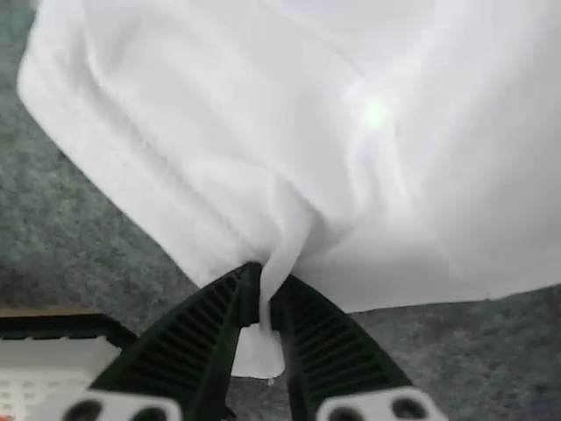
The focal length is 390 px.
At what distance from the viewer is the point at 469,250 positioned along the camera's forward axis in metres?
0.104

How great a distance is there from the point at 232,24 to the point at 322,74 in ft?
0.068

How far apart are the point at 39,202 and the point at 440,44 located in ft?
0.369

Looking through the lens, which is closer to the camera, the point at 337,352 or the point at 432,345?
the point at 337,352

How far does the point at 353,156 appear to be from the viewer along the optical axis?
9.3 cm

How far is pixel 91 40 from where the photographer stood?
8.6cm

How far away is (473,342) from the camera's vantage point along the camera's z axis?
0.123 metres

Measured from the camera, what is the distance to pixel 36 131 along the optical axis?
3.99 inches

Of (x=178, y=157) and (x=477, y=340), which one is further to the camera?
(x=477, y=340)

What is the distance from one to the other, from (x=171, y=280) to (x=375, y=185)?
71 mm

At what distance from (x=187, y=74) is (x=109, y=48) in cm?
1.8

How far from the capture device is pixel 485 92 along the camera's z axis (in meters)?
0.081

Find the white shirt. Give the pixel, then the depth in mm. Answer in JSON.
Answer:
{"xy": [307, 131], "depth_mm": 91}

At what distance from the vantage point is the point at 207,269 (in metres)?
0.117

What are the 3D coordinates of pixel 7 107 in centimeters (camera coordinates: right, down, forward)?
(-7.0, -2.6, 9.8)

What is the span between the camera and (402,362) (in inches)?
5.24

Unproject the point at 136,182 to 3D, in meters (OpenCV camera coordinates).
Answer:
(-0.041, -0.008, 0.107)
